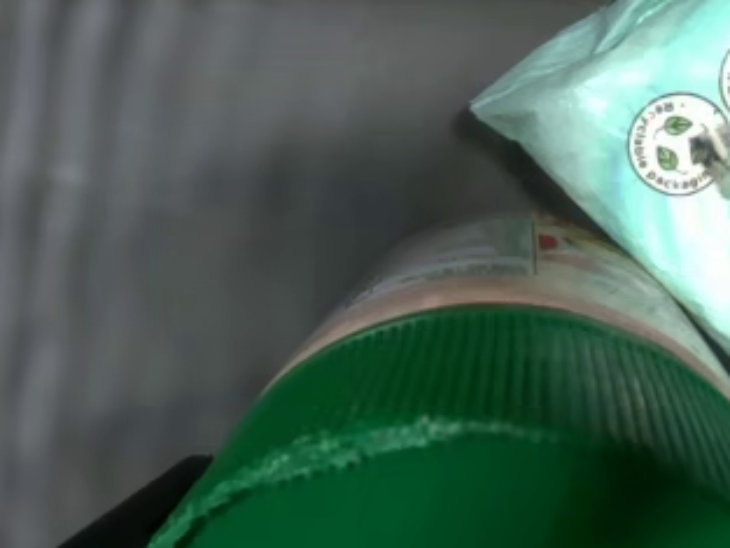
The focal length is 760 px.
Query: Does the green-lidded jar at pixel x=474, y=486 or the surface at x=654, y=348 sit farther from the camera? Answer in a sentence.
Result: Measured from the camera, the farther of the green-lidded jar at pixel x=474, y=486 and the surface at x=654, y=348 is the surface at x=654, y=348.
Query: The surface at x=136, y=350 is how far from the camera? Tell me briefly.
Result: The depth of the surface at x=136, y=350 is 15.7cm.
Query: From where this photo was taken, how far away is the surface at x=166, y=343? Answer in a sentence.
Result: Relative to the camera, the surface at x=166, y=343 sits at a depth of 15.6cm.
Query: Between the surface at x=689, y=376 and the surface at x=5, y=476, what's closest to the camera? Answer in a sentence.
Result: Of the surface at x=689, y=376 and the surface at x=5, y=476, nearest the camera position is the surface at x=689, y=376.
